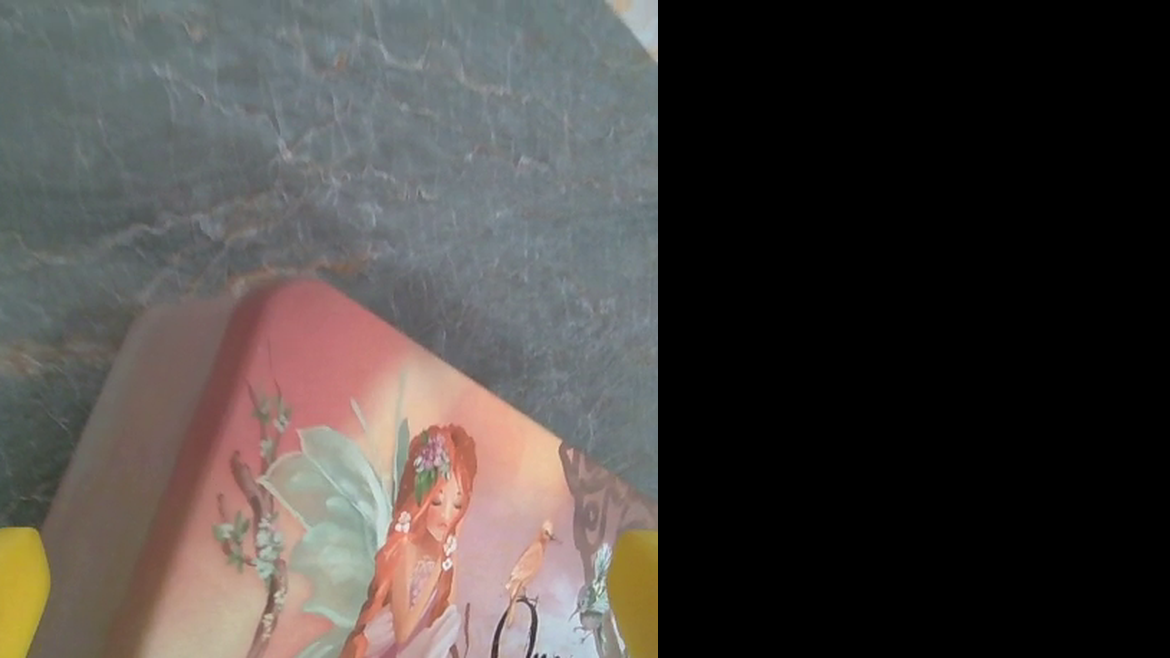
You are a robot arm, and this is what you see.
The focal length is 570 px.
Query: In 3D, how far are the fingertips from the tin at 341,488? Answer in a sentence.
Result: It measures 41 millimeters.
